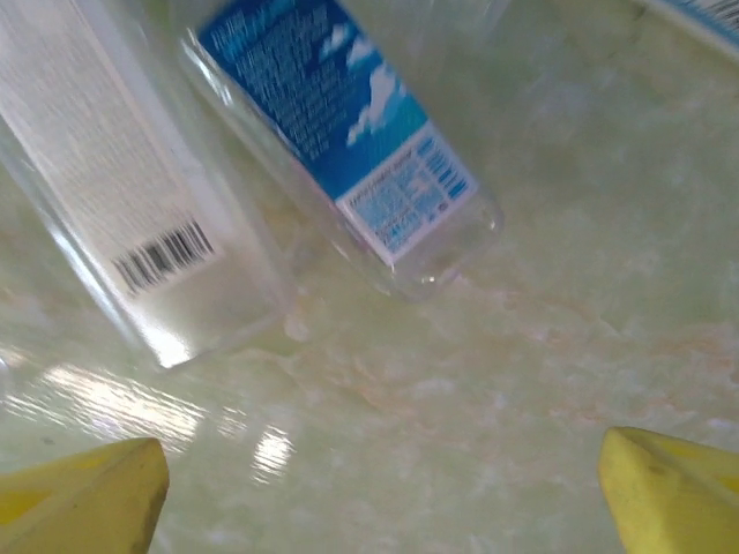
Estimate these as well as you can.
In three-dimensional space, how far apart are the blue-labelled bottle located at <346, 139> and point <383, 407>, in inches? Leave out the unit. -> 5.2
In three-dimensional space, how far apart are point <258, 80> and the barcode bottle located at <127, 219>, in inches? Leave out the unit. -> 2.2
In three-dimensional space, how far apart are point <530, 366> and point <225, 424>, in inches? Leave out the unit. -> 5.9
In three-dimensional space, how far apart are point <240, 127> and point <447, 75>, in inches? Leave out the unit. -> 3.8
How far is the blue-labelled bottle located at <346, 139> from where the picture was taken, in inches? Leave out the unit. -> 5.4
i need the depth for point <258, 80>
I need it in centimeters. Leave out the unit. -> 13.1
